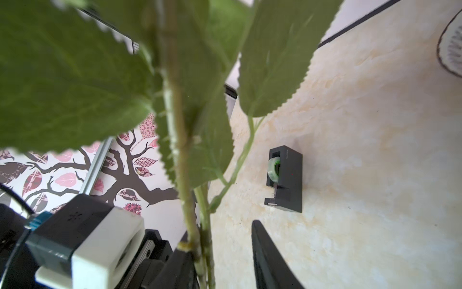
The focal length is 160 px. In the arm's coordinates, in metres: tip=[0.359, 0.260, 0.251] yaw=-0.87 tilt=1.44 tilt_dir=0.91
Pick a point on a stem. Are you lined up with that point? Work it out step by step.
Stem: pixel (207, 241)
Where the gripper would land if lowered vertically: (226, 231)
Error right in the picture ≈ -0.002 m
Error up in the picture ≈ -0.007 m
Picture right, in the arm's axes = (cos(yaw), sin(yaw)) = (cos(-0.87), sin(-0.87)) = (0.645, -0.764)
Picture up, in the arm's axes = (-sin(yaw), cos(yaw)) = (0.764, 0.645)
Move = error right × picture right + error up × picture up = -0.002 × (0.645, -0.764) + (-0.007) × (0.764, 0.645) = (-0.007, -0.003) m
New position = tip + move = (0.359, 0.260) + (-0.007, -0.003) = (0.352, 0.257) m
Length of the move = √((-0.007)² + (-0.003)²) = 0.008 m
Lined up (within 0.02 m)? 0.008 < 0.02, so yes
